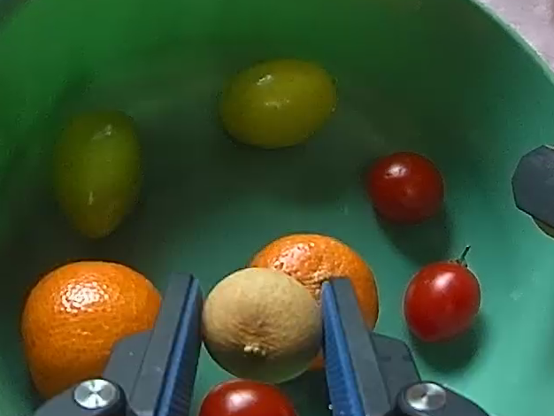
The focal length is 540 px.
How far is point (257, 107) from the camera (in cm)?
20.4
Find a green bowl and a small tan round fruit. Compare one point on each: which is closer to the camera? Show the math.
Green bowl: at (140, 19), depth ≈ 19.2 cm
Small tan round fruit: at (263, 330), depth ≈ 10.7 cm
Comparison: 10.7 < 19.2
Answer: small tan round fruit
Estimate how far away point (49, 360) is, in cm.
12.5
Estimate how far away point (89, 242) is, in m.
0.178
